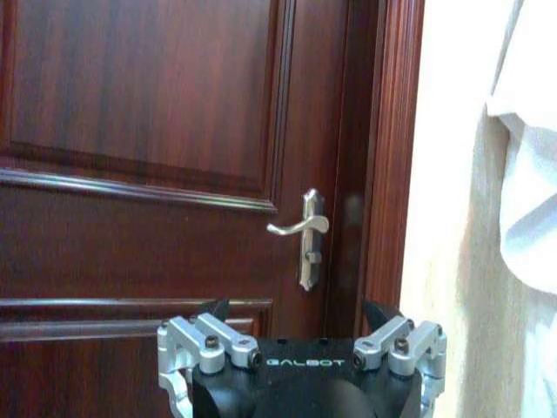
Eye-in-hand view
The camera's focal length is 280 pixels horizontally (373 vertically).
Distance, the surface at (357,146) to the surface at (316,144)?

7.9 cm.

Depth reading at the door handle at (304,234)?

53.0 cm.

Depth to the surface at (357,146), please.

50.6 cm.

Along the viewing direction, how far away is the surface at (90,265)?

42.0 cm.

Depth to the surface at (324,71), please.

54.1 cm.

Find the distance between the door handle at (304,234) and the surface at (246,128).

17.9 cm.

